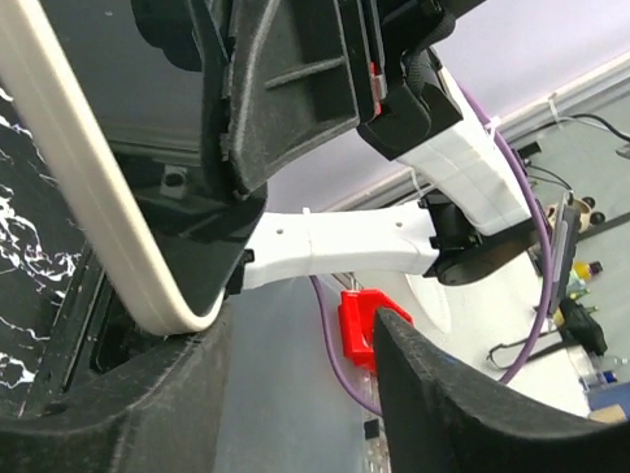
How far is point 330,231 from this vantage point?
491mm

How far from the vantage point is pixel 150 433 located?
7.2 centimetres

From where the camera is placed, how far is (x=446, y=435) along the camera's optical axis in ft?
0.237

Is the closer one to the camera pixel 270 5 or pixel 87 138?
pixel 87 138

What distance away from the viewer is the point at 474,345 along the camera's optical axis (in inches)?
93.41

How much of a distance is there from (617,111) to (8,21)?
756mm

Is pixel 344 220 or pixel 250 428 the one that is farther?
pixel 250 428

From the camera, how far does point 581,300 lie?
7.921 feet

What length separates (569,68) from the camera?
677mm

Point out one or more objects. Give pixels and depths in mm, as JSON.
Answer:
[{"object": "case", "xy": [73, 133], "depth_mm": 95}]

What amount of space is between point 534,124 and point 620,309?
202.5cm

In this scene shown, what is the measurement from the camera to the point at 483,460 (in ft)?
0.188

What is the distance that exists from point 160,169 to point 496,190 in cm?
35.2

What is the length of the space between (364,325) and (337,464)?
0.267m

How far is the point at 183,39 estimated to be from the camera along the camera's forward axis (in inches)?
5.83

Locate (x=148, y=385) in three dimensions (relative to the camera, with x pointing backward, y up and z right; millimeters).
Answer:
(-84, -25, -28)

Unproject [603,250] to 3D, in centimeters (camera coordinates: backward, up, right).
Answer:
(-250.6, -6.8, 142.0)

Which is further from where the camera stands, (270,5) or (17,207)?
(17,207)
